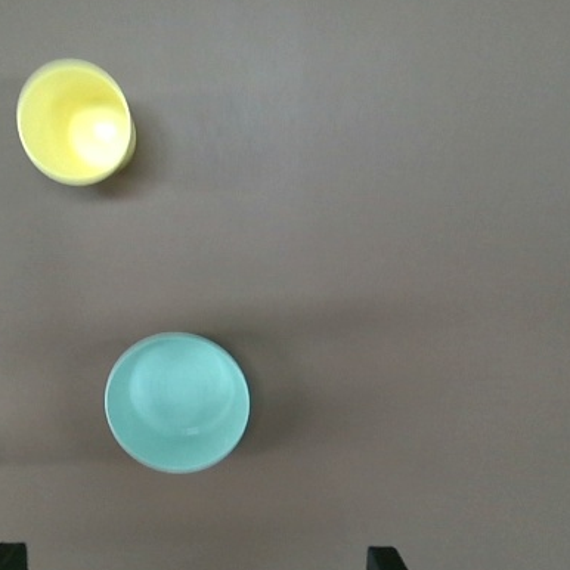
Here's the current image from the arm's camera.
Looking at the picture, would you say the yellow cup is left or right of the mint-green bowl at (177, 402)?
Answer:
Left.
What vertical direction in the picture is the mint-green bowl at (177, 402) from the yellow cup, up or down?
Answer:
Down.
